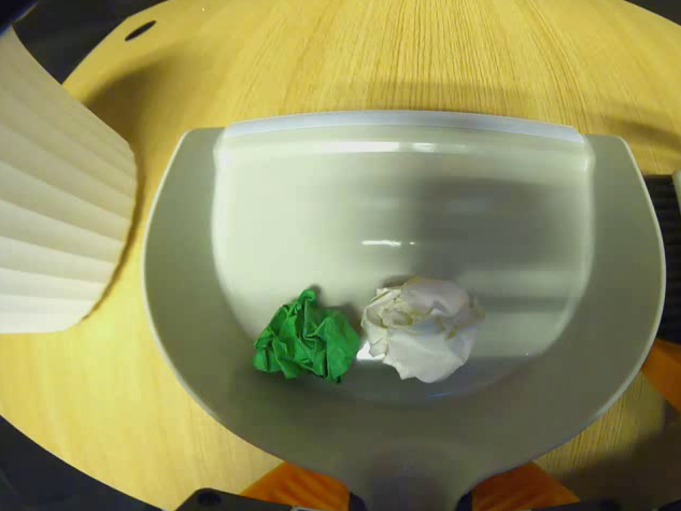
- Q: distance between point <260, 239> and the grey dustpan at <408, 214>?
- approx. 7.5 centimetres
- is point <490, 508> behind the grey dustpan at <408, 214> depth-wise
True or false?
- false
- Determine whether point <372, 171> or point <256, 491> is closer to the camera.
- point <256, 491>
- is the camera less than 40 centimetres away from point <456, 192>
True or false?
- true
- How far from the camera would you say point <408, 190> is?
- approx. 16.3 centimetres
